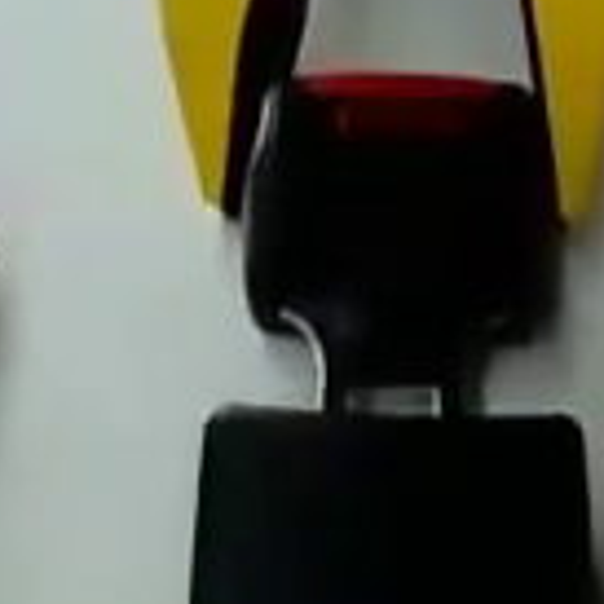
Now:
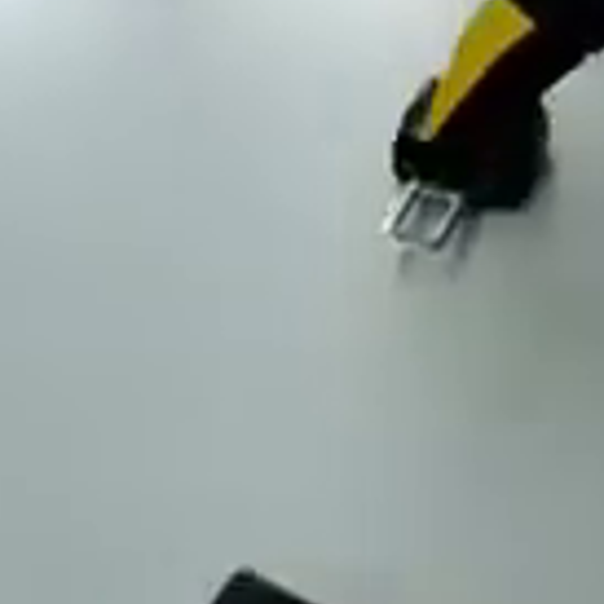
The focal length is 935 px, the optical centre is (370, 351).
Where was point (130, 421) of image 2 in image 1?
out of view
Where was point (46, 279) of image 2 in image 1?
out of view
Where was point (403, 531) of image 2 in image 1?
out of view
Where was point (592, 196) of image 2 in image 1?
out of view
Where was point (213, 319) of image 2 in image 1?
out of view
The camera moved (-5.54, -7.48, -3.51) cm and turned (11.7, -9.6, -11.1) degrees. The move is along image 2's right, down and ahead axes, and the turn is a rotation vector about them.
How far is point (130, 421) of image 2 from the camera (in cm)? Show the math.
Match in image 1: out of view, so can't triangulate
Depth by eye ≈ 27.2 cm
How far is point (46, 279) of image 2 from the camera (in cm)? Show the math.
Match in image 1: out of view, so can't triangulate
Depth by eye ≈ 31.4 cm
